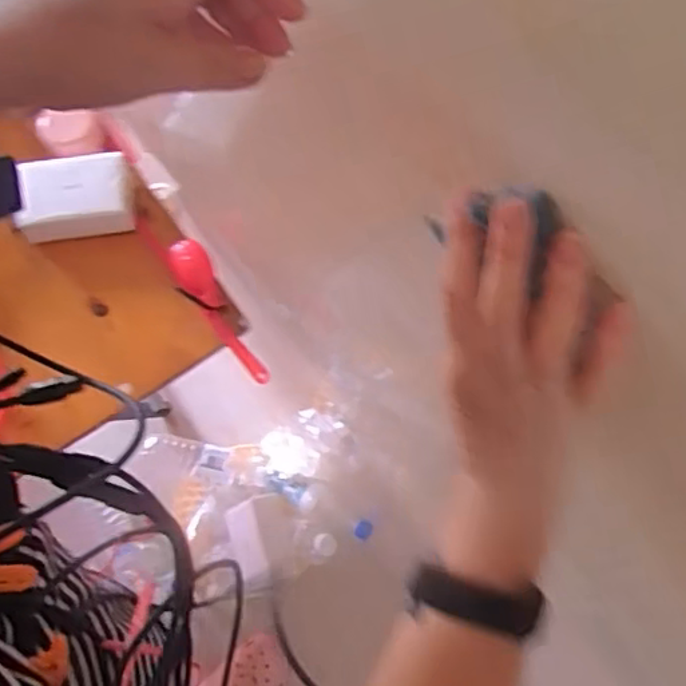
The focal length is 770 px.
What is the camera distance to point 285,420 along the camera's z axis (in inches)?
54.59

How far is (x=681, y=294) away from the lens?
3.498ft

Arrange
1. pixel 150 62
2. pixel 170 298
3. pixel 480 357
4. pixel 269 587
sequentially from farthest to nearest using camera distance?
pixel 269 587 → pixel 170 298 → pixel 480 357 → pixel 150 62

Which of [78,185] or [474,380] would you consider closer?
[474,380]

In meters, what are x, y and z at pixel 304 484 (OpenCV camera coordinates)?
(-0.064, 0.235, 1.280)

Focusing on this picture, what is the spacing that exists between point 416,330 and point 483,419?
0.84 metres

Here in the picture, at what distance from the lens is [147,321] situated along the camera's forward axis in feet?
3.14

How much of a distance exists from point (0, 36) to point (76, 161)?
0.67 meters

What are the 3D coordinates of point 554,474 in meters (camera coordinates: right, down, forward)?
(0.113, 0.070, 0.414)

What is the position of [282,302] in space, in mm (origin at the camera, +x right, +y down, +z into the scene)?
(-97, -65, 1235)

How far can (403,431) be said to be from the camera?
1334 millimetres

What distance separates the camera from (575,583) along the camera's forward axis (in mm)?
1307

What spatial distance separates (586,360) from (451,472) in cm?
96.5

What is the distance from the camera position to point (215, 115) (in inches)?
37.41

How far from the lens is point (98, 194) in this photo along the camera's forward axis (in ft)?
3.14

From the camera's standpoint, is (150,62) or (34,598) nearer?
(150,62)

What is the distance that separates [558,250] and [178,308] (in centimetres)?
67.4

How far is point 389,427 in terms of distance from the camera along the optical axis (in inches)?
52.69

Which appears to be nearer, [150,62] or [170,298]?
[150,62]

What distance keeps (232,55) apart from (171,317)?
61.0 cm

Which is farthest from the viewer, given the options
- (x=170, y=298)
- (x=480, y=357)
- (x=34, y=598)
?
(x=170, y=298)

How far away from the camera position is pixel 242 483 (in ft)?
4.29

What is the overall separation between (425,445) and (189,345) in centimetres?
52.9
